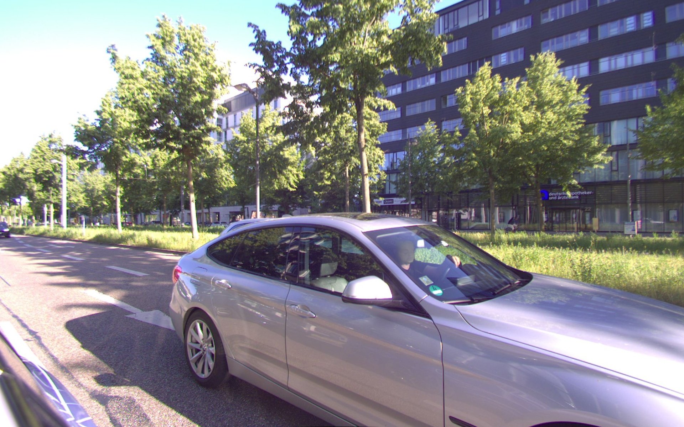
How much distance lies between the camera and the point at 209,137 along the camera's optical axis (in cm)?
1570

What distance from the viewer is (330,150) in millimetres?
25595

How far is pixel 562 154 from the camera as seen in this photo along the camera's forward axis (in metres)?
25.2

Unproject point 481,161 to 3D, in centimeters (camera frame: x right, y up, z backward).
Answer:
(747, 256, -1836)

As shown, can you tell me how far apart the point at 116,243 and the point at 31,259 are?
20.2ft

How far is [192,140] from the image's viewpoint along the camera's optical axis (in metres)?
15.3

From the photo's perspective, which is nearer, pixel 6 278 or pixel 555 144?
pixel 6 278

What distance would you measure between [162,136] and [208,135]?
217cm

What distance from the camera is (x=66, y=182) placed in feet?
116

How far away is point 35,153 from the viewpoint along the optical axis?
43134 mm

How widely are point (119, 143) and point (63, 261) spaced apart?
11.0 m

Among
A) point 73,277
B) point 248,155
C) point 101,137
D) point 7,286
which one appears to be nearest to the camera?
point 7,286

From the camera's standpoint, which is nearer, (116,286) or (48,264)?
(116,286)

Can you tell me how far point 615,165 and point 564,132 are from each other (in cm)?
1648

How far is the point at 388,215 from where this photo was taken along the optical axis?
8.90ft

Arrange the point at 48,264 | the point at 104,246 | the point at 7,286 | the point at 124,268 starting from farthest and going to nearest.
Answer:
1. the point at 104,246
2. the point at 48,264
3. the point at 124,268
4. the point at 7,286

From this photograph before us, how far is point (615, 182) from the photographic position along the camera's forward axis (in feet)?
115

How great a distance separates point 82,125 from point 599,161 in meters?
36.2

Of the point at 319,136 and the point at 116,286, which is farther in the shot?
the point at 319,136

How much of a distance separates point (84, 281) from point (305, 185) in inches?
1447

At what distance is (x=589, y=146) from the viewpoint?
27.3m

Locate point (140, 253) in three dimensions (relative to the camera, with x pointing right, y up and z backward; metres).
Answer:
(-9.10, -1.84, -16.51)

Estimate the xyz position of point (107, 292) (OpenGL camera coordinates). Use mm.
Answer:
(-4853, -1651, -7511)
